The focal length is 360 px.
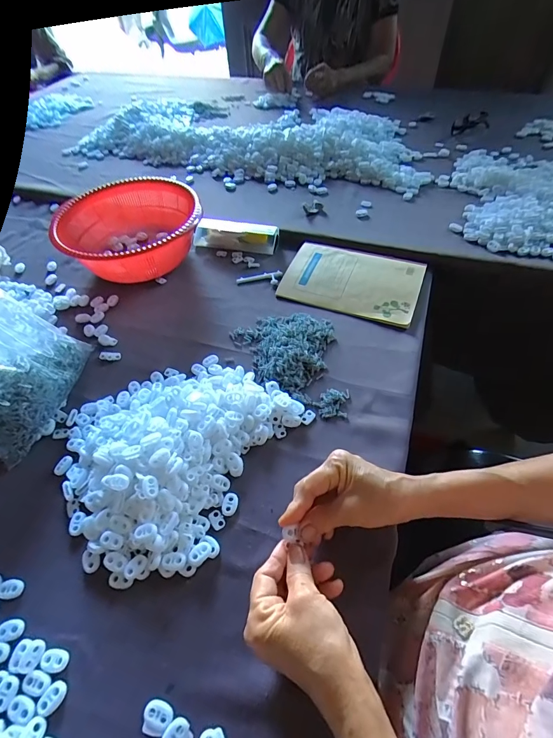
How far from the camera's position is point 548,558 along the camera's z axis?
10.51 inches

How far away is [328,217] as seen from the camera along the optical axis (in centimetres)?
70.3

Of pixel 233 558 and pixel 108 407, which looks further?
pixel 108 407

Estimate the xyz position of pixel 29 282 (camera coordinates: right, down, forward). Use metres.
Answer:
(-0.443, -0.156, 0.652)

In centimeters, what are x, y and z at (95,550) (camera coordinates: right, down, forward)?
(-17.3, 17.3, 34.7)

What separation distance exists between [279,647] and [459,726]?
11.9cm

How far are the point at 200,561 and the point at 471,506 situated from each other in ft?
0.820

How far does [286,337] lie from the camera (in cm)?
49.8

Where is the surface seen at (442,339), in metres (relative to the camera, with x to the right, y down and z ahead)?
(0.331, -0.059, 0.724)

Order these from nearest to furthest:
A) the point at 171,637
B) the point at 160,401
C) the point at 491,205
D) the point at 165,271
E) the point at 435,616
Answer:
the point at 435,616 → the point at 171,637 → the point at 160,401 → the point at 165,271 → the point at 491,205

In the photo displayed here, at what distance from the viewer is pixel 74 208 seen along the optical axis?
2.169 ft

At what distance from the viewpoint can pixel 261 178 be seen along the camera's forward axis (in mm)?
805

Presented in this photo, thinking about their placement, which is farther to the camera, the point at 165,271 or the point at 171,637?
the point at 165,271

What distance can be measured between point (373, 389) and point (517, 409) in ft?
1.639

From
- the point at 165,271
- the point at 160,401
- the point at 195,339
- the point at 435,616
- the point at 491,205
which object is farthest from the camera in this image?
the point at 491,205

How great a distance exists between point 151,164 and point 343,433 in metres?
0.828

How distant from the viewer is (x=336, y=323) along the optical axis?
1.748 ft

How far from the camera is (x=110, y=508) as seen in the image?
14.29 inches

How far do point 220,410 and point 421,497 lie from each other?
228 mm

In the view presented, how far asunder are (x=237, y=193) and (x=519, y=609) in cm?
80.4

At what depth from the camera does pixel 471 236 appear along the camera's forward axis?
24.49 inches

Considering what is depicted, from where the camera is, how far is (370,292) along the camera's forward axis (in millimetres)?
558

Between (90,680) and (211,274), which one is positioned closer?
(90,680)
